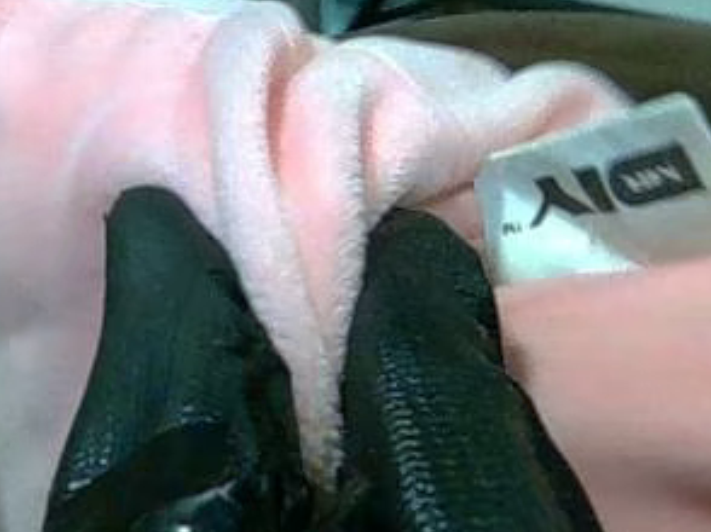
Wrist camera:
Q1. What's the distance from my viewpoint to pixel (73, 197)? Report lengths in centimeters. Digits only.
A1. 10.9

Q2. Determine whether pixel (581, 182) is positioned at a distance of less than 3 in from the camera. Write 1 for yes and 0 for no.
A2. 0

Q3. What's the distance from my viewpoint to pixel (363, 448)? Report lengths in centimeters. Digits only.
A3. 6.7

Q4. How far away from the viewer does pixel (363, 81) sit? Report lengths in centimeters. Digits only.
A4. 9.2

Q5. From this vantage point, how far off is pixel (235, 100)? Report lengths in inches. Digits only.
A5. 3.4

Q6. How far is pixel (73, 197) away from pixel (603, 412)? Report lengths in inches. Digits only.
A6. 2.4

